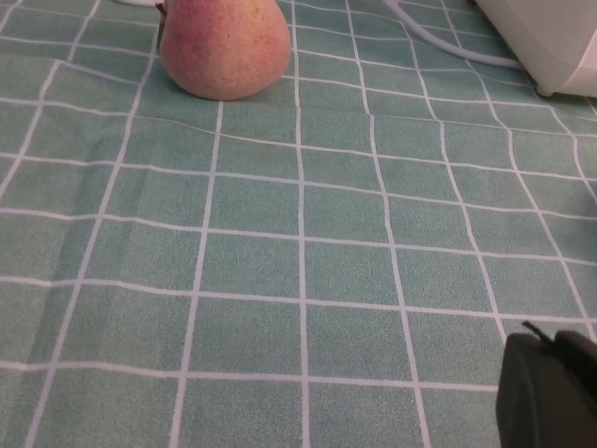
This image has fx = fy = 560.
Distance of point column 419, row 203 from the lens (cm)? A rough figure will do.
31 cm
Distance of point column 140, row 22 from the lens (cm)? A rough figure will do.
39 cm
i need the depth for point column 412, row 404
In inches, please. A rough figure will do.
9 in
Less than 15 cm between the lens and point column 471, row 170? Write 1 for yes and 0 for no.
0
